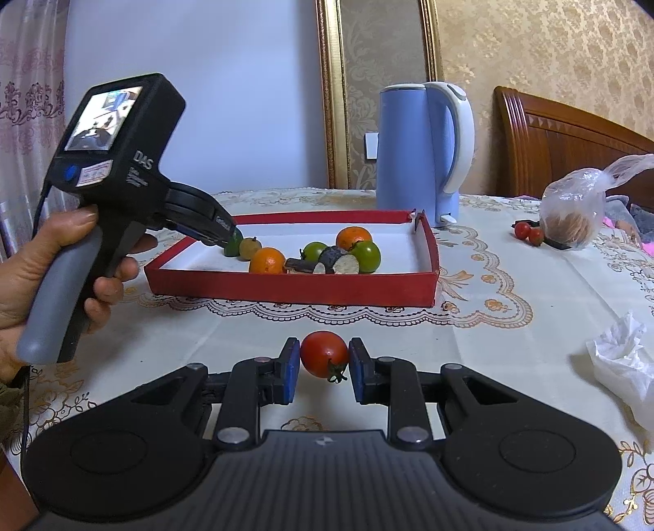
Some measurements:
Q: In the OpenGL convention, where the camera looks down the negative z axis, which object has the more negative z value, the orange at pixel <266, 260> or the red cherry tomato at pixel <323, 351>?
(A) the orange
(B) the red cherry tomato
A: A
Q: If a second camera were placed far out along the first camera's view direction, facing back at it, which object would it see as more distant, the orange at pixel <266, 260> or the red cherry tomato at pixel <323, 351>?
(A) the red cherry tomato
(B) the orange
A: A
